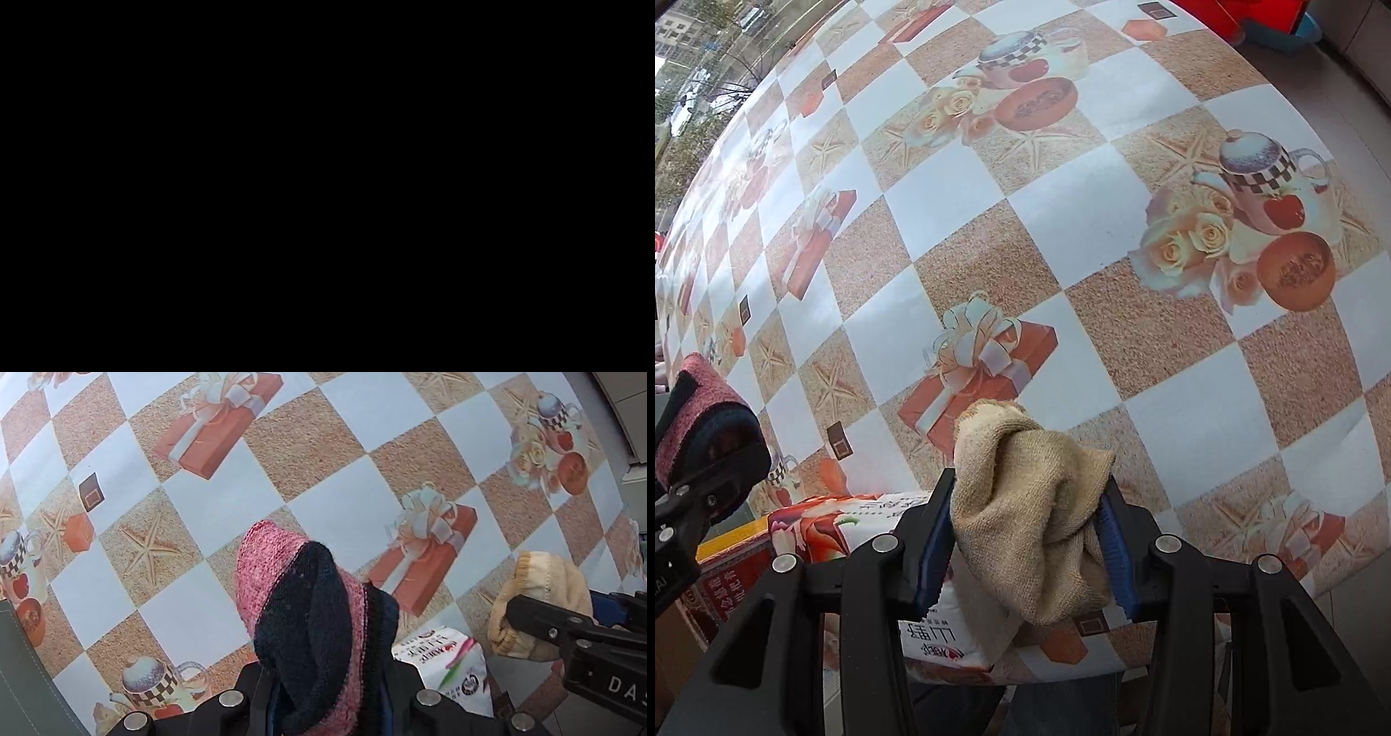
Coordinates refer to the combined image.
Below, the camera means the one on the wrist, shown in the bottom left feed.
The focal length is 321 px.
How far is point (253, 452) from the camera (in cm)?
20.7
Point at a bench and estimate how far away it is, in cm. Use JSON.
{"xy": [326, 473], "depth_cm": 21.3}
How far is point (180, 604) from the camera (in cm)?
20.3
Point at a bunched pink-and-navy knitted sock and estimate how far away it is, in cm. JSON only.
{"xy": [315, 619], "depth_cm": 8.0}
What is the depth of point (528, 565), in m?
0.153
